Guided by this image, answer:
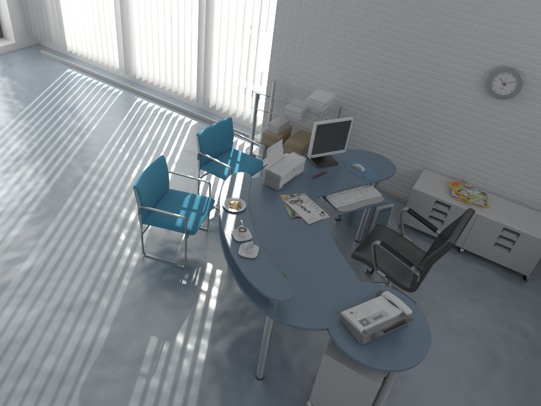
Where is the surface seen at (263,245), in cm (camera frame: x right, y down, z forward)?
(-5, 28, 313)

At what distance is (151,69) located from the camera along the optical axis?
243 inches

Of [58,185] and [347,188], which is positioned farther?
[58,185]

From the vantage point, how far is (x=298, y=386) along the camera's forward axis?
3.18 meters

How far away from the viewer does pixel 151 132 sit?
5561mm

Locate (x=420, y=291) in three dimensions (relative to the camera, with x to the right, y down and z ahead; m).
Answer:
(1.29, 0.76, 4.03)

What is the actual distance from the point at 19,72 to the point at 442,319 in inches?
240

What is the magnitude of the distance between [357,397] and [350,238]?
6.31 ft

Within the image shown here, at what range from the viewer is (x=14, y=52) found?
687cm

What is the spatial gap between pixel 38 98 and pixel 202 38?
2.23 m

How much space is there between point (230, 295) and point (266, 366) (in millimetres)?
774

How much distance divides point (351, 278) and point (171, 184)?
247 centimetres

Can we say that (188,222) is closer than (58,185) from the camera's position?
Yes

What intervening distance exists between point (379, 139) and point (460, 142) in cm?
79

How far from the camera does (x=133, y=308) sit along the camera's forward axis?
3.53 metres

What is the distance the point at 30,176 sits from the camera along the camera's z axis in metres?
4.63

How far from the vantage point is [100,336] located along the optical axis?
3.31m

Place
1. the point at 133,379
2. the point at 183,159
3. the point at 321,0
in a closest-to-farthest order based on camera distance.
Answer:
the point at 133,379
the point at 321,0
the point at 183,159

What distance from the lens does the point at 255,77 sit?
5.33m

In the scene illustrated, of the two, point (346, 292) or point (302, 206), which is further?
point (302, 206)

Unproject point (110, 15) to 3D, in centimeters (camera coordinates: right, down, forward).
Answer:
(-204, -239, 597)

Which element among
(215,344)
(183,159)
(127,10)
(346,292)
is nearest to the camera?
(346,292)

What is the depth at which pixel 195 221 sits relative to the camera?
3.78 m
